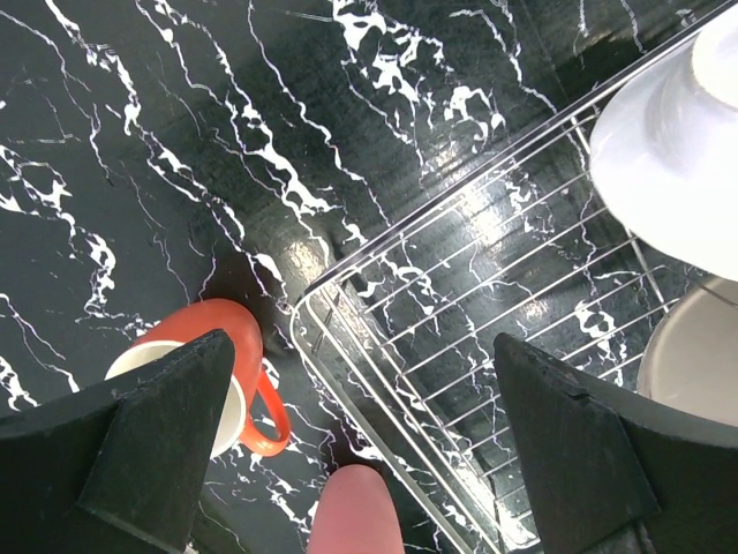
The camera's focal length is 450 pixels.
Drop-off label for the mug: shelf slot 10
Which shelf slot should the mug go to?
Shelf slot 10
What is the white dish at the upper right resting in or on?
A metal wire rack
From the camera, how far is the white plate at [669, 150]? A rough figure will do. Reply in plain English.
217 mm, roughly.
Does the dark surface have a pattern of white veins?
Yes, the dark surface has white veins running across it.
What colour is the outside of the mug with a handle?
The outside of the mug is orange-red.
